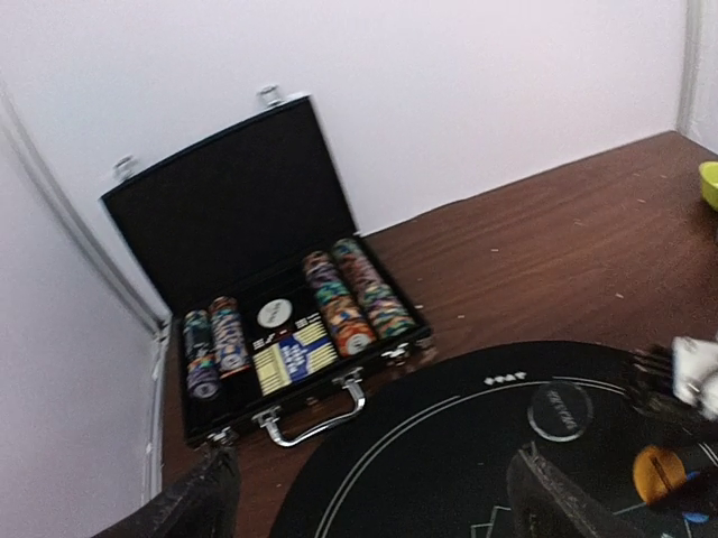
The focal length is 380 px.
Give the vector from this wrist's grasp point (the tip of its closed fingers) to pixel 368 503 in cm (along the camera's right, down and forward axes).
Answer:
(-0.2, 14.8, 20.5)

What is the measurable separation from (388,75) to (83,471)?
0.620 m

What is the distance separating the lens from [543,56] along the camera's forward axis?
483 millimetres

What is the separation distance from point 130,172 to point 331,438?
1.310 ft

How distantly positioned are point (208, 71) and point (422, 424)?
1.541 feet

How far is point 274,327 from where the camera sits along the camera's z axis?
47.7 cm

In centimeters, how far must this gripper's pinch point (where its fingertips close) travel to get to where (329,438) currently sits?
28.1

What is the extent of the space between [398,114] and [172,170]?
31.1cm

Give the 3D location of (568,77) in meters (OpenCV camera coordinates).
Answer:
(0.334, -0.341, 0.514)

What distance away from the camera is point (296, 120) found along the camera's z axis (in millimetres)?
437

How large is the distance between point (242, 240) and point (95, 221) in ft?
0.771

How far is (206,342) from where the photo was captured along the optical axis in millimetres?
446

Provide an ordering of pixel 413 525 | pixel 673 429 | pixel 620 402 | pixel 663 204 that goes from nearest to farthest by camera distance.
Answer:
pixel 673 429
pixel 413 525
pixel 620 402
pixel 663 204

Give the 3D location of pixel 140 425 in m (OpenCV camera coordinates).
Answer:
(-0.335, 0.213, 0.455)

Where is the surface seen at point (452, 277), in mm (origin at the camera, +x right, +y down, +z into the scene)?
(106, -3, 477)

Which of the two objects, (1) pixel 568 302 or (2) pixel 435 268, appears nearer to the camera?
(1) pixel 568 302

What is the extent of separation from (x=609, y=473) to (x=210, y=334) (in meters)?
0.475

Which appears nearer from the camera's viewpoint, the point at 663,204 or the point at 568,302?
the point at 568,302

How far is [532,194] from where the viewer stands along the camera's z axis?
1.848ft

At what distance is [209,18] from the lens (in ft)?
1.139

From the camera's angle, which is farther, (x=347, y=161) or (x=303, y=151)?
(x=347, y=161)

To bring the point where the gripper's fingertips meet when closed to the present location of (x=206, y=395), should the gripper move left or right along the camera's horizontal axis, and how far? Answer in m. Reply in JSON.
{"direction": "left", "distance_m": 0.192}

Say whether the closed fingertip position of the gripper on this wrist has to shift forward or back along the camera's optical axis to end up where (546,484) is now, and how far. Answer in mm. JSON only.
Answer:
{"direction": "back", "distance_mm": 24}

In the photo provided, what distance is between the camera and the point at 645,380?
0.139 meters

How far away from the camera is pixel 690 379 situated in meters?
0.126

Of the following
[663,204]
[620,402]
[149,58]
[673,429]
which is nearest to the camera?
[673,429]

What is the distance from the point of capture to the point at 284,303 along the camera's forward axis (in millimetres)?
505
